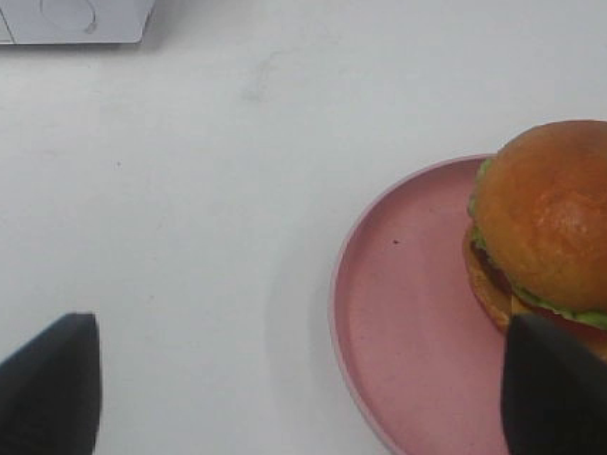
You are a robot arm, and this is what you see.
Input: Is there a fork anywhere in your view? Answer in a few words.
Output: No, there isn't.
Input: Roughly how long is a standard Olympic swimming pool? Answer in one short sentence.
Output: An Olympic swimming pool is 50 metres long.
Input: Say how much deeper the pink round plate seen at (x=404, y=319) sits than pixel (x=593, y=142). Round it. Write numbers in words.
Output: Seven centimetres
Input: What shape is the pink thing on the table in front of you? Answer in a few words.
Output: Round, like a disc
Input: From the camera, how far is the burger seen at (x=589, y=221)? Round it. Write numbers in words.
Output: Twenty-nine centimetres
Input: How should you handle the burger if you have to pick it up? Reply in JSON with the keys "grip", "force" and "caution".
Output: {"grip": "hold it by opposite sides, keeping the layers together", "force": "gentle", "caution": "keep it level so the filling doesn't slide out"}
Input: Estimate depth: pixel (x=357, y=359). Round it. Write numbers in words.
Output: Thirty-six centimetres
